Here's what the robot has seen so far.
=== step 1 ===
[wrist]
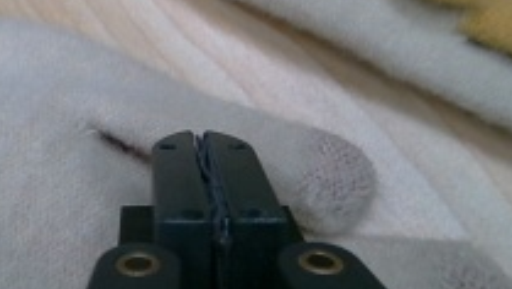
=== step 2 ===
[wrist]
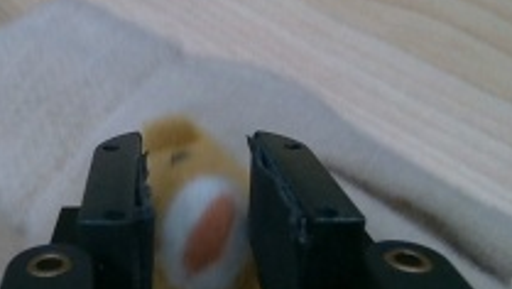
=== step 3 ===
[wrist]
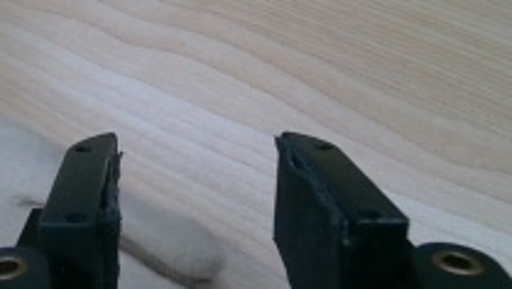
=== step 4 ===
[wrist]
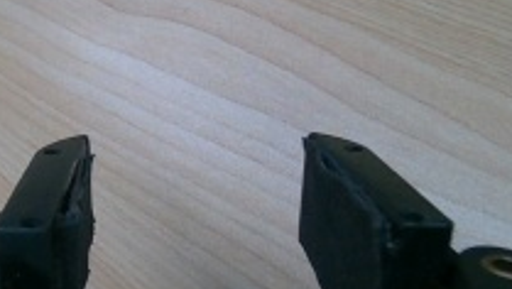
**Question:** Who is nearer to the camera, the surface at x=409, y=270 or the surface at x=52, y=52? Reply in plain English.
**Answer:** Between the surface at x=409, y=270 and the surface at x=52, y=52, the one more in the foreground is the surface at x=409, y=270.

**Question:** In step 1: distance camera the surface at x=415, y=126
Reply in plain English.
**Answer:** From the lens, the surface at x=415, y=126 is about 13.6 cm away.

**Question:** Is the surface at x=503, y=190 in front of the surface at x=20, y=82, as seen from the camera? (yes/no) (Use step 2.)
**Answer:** No.

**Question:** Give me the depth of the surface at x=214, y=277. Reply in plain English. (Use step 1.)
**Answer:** The distance between the camera and the surface at x=214, y=277 comes out to 7.9 cm.

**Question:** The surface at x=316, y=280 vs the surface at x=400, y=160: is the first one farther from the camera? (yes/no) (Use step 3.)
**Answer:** No.

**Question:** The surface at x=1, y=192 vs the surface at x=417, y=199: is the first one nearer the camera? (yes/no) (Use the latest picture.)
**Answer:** No.

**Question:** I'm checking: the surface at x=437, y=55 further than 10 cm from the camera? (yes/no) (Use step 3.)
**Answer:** Yes.

